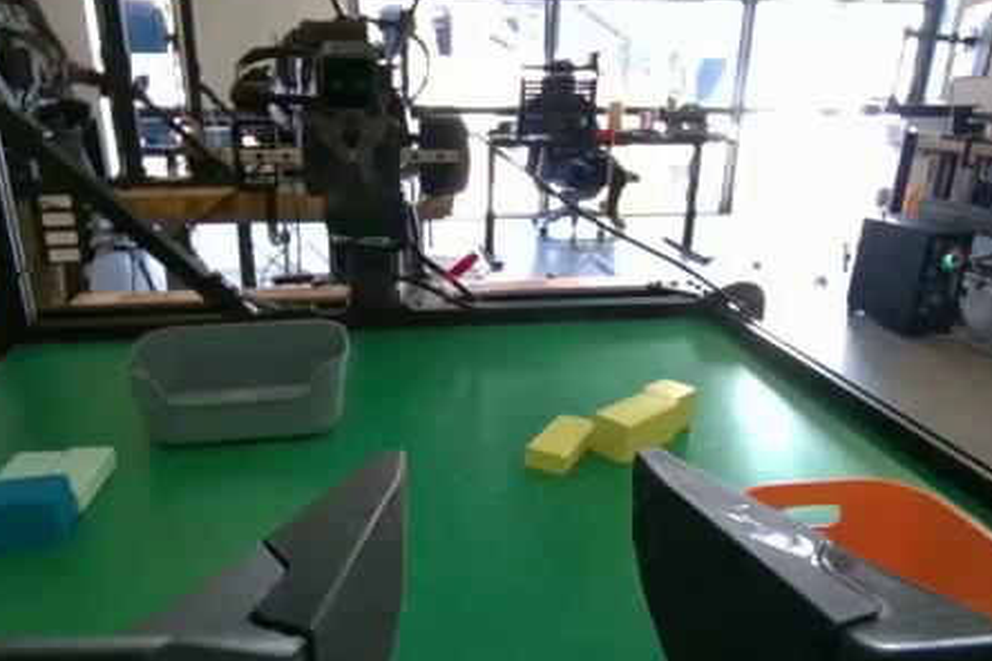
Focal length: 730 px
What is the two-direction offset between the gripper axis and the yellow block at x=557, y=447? right by 4.8 cm, down by 16.6 cm
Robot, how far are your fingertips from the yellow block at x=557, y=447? 38.5 cm
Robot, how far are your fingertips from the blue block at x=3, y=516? 38.7 cm
